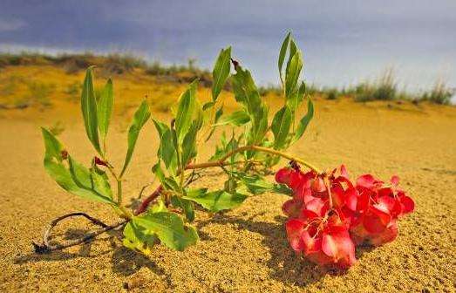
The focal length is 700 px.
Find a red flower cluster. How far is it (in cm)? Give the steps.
Location: (340, 214)
Endpoints: (286, 214), (411, 210)
Apparent size = √((411 - 286)² + (214 - 210)²) = 125 px
True size ≈ 11.7 cm
Depth = focal length × true size / apparent size = 700 × 11.7 / 125 = 65.5 cm
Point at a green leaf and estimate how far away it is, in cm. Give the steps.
Location: (90, 109)
Endpoints: (87, 68), (98, 152)
Apparent size = √((98 - 87)² + (152 - 68)²) = 85 px
True size ≈ 7.8 cm
Depth = focal length × true size / apparent size = 700 × 7.8 / 85 = 64.2 cm
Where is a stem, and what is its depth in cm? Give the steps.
Location: (223, 163)
Endpoints: (134, 212), (312, 165)
Apparent size = √((312 - 134)² + (212 - 165)²) = 184 px
True size ≈ 19.2 cm
Depth = focal length × true size / apparent size = 700 × 19.2 / 184 = 73.0 cm
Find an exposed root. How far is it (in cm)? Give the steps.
Location: (76, 241)
Endpoints: (32, 244), (126, 220)
Apparent size = √((126 - 32)² + (244 - 220)²) = 97 px
True size ≈ 9.8 cm
Depth = focal length × true size / apparent size = 700 × 9.8 / 97 = 70.7 cm
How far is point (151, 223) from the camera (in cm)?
65.2
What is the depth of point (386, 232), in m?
0.68
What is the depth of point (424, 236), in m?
0.75
